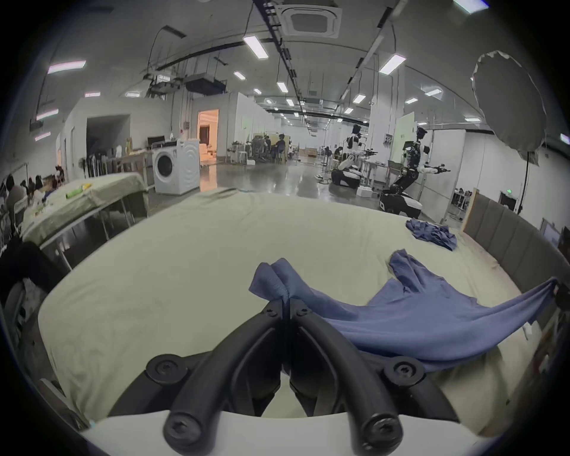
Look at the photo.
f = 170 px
Prompt: Of the two, the spot at pixel (354, 86) and the spot at pixel (347, 193), which one is farther back?
Response: The spot at pixel (354, 86)

Prompt: Is the spot at pixel (393, 119) further away from the camera than the spot at pixel (179, 192)? Reply YES or NO.
Response: YES

Prompt: Need the farther of the spot at pixel (191, 307) and the spot at pixel (370, 123) from the camera.
Response: The spot at pixel (370, 123)

Prompt: How far back from the lens is the spot at pixel (161, 149)?
Response: About 1.86 m

Prompt: What is the Euclidean distance between the spot at pixel (370, 123) and the spot at pixel (191, 307)?
Response: About 6.73 m

